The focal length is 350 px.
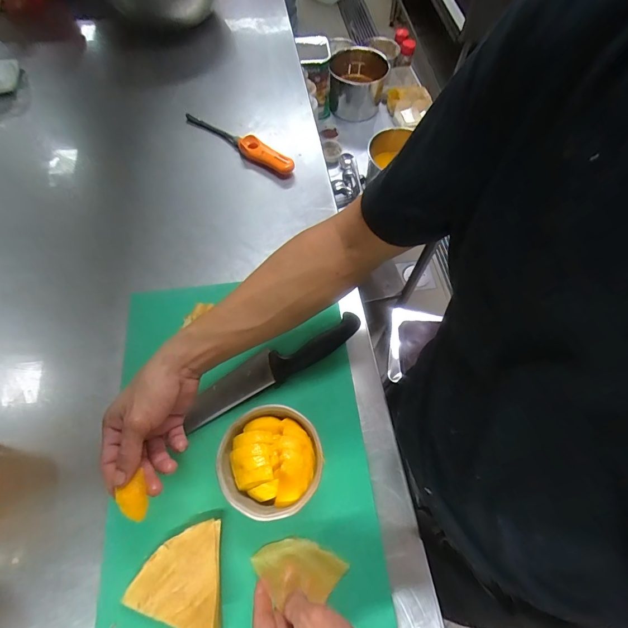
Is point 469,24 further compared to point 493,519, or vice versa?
point 469,24

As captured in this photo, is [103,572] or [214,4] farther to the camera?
[214,4]

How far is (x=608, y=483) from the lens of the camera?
0.216 meters

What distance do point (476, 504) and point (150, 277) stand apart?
52.6cm

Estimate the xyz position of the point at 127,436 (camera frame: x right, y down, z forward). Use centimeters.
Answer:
(-17.7, 11.6, 33.6)

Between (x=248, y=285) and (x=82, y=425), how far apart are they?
1.072 ft

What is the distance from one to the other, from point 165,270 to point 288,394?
0.972 ft

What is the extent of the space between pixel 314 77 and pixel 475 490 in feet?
3.381

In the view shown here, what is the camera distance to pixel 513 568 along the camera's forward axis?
0.993ft

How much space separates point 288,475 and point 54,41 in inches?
45.96

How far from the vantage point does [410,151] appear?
30.3 centimetres

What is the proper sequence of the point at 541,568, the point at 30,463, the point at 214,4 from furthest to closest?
1. the point at 214,4
2. the point at 30,463
3. the point at 541,568

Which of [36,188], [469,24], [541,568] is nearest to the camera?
[541,568]

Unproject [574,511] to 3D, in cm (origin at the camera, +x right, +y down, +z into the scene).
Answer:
(17.6, 13.4, 24.1)

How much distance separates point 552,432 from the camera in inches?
9.67

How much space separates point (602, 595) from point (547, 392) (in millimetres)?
161

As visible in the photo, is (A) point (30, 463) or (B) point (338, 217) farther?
(A) point (30, 463)

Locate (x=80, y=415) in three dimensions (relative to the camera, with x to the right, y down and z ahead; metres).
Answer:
(-0.326, 0.142, 0.494)

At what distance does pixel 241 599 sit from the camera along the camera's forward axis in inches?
14.76

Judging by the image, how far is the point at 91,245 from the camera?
0.571m

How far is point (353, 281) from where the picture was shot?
0.400 meters

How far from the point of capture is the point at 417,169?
293mm

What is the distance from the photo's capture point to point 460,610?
0.546 metres
